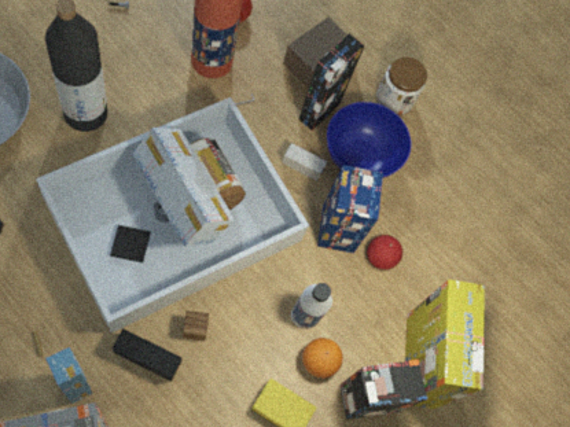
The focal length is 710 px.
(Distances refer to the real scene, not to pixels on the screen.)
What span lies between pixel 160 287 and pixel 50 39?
466 mm

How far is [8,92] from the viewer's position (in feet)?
4.558

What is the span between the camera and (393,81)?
4.708 feet

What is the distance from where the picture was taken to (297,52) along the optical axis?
1464 millimetres

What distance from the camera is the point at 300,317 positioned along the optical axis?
4.105 feet

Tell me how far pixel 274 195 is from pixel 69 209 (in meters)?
0.390

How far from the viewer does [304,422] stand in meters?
1.193

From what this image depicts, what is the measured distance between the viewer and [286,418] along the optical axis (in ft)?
3.907

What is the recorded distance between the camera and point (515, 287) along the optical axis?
1.397 metres

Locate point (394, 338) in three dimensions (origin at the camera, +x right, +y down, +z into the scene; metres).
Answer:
(0.203, 0.233, 1.314)

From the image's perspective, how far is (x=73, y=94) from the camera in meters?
1.267

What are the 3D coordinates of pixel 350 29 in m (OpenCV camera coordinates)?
(0.141, -0.397, 1.588)

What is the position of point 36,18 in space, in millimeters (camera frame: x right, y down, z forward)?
(-518, -406, 1474)

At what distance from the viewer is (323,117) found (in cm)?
146.4
